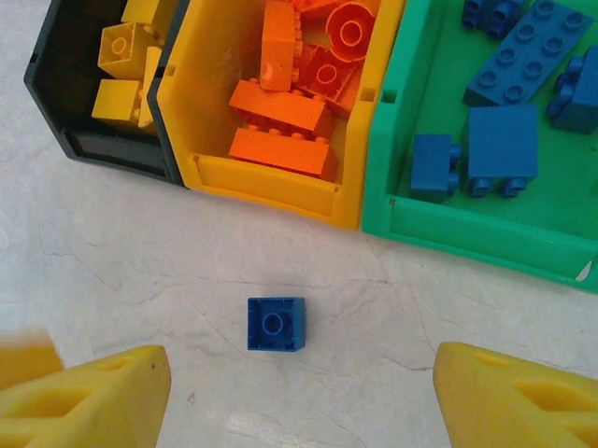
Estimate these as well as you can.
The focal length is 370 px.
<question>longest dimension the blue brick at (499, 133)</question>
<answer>around 0.047m</answer>
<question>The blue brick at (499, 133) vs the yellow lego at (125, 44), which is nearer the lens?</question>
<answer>the blue brick</answer>
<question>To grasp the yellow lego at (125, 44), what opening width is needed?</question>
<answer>around 0.036m</answer>
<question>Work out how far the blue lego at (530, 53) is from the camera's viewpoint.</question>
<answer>around 0.201m</answer>
